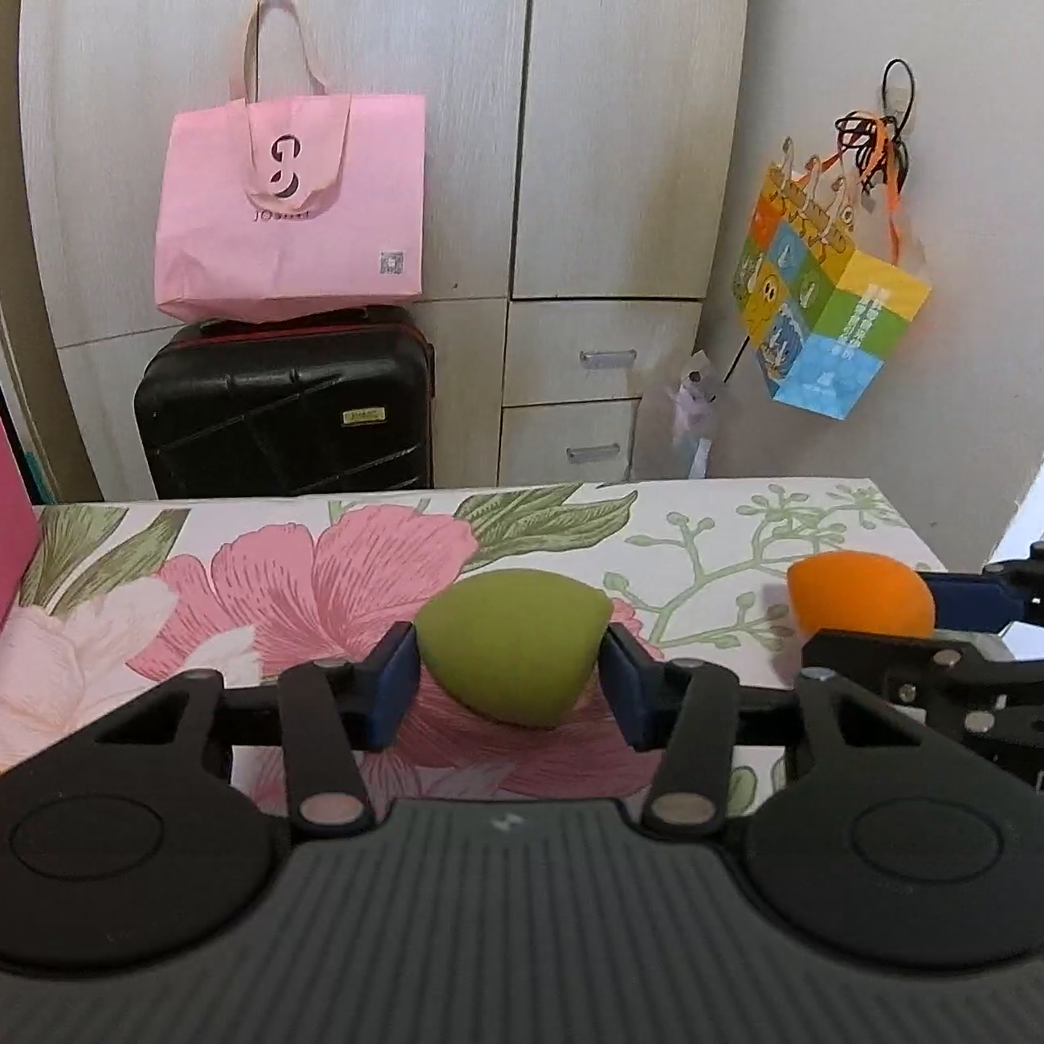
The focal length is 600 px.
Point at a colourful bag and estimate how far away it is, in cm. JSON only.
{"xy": [293, 205], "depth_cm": 58.1}
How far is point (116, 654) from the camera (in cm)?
15.4
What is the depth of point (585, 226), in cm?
80.7
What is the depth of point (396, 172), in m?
0.593
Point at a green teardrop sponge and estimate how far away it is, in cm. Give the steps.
Position in the image: (507, 639)
Endpoints: (419, 611), (592, 668)
Apparent size = sqrt((592 - 419)^2 + (668 - 611)^2) = 182 px
Physical size ≈ 4.4 cm
Depth = focal length * physical size / apparent size = 600 * 4.4 / 182 = 14.5 cm
